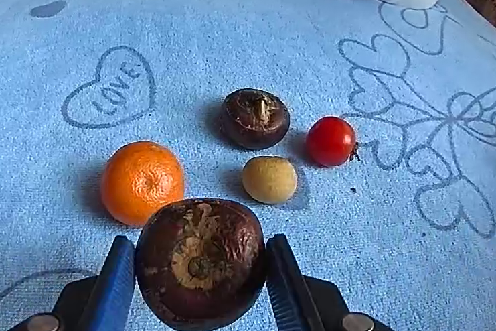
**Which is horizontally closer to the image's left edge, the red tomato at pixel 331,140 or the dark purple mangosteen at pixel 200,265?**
The dark purple mangosteen

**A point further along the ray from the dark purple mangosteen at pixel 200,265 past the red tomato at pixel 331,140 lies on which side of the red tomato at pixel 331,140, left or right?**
Right

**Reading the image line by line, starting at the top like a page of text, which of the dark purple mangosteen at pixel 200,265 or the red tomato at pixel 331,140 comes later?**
The dark purple mangosteen

